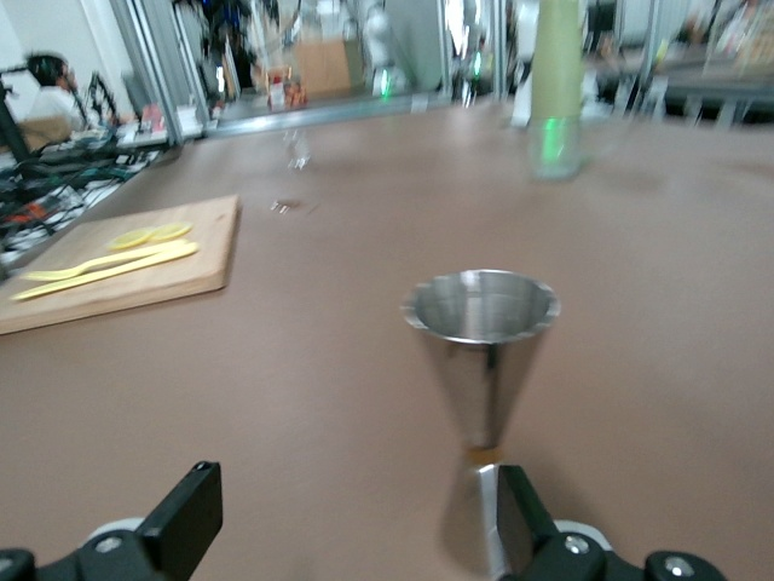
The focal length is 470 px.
**Question:** How far must I push the gripper forward so the fingertips line up with the cutting board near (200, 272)?
a. 30.8 cm
b. 60.3 cm
**Answer:** a

**Question:** For a student exercise: find the displacement, in the gripper frame, from the fingertips to the jigger.
a. left 4.5 cm, down 5.1 cm, forward 1.9 cm
b. left 4.5 cm, up 5.1 cm, forward 1.9 cm
c. right 4.5 cm, up 5.1 cm, forward 1.9 cm
d. right 4.5 cm, down 5.1 cm, forward 1.9 cm
**Answer:** c

**Question:** To center the cutting board on the gripper's axis, what sideways and vertical motion is required?
a. left 18.1 cm, down 5.8 cm
b. right 18.1 cm, down 5.8 cm
c. left 18.1 cm, up 5.8 cm
d. right 18.1 cm, up 5.8 cm
**Answer:** c

